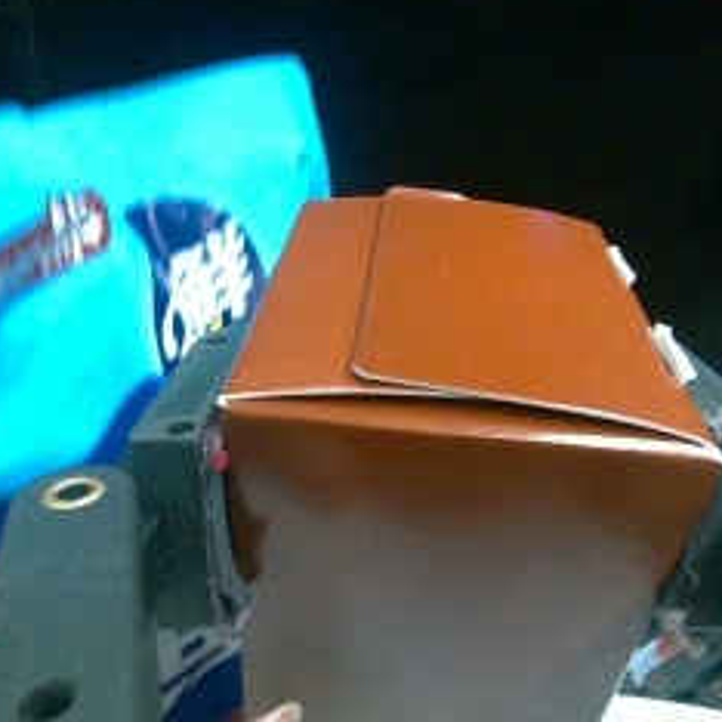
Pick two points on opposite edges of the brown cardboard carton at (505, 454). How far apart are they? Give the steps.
Real span: about 5.2 cm
Edges: (233, 458), (717, 451)
Apparent span = sqrt((717 - 233)^2 + (458 - 451)^2) = 484 px
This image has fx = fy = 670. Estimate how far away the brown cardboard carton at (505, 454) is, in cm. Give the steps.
Depth = focal length * real span / apparent span = 670 * 5.2 / 484 = 7.2 cm
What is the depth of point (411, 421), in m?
0.072
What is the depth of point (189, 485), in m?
0.075
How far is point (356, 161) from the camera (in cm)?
114.3
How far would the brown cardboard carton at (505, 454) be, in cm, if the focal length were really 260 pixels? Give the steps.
Depth = focal length * real span / apparent span = 260 * 5.2 / 484 = 2.8 cm
